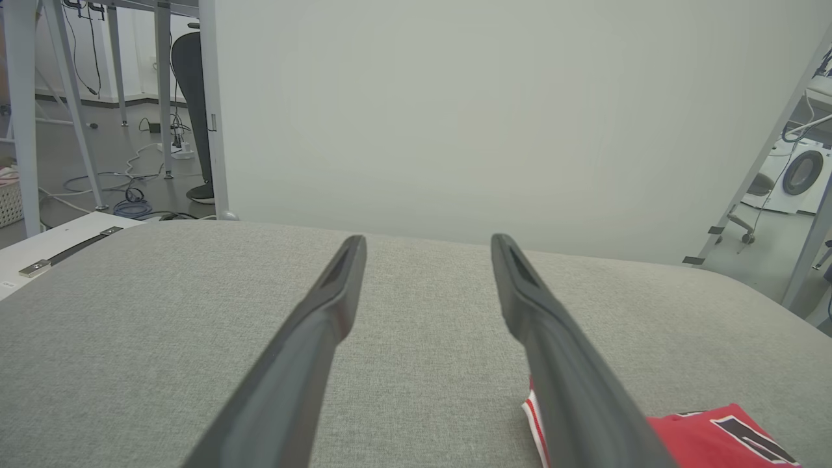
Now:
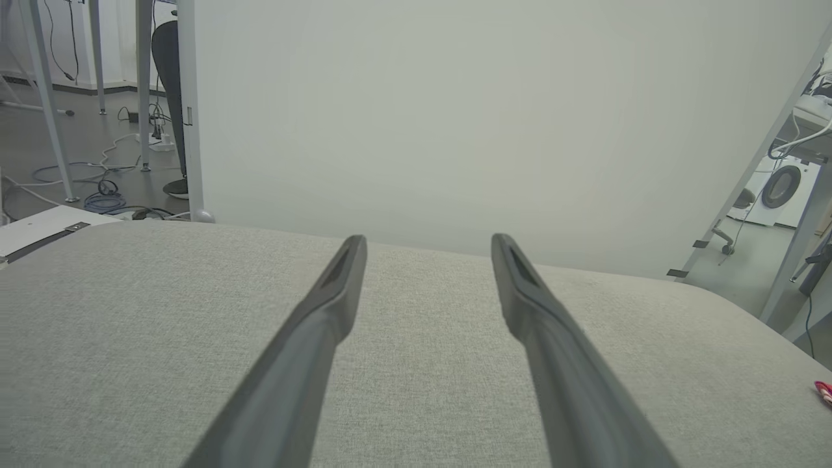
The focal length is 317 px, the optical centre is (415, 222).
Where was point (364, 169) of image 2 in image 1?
[379, 167]
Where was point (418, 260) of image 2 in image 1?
[435, 250]
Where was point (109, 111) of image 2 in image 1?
[130, 122]
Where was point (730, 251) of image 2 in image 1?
[750, 239]
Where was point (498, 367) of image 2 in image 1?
[514, 343]
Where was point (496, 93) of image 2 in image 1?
[505, 88]
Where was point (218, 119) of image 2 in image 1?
[240, 125]
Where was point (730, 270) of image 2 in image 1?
[751, 259]
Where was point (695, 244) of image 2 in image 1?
[711, 230]
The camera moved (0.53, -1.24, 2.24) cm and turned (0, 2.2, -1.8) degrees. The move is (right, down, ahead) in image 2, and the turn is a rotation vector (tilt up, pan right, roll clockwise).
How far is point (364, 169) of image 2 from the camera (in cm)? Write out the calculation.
In image 1: (379, 167)
Lens distortion: small
With the camera's turn undone = (379, 167) rotated by (0, -2.2, 1.8) degrees = (368, 165)
Shift in x = 368 - 364 = 4 px, too small to triangulate
Depth ≈ 65.6 cm
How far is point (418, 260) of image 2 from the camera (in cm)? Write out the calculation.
In image 1: (435, 250)
Lens distortion: small
With the camera's turn undone = (435, 250) rotated by (0, -2.2, 1.8) degrees = (422, 250)
Shift in y = 250 - 260 = -10 px
Pixels from centre = 250 - 222 = 28 px
Depth = (focal length * move down - pixels from centre * move ahead) / shift = (317 * (-1.24) - 28 * 2.24) / (-10) = (-393.08 - 62.72) / (-10) = -455.8 / (-10) = 45.6 cm
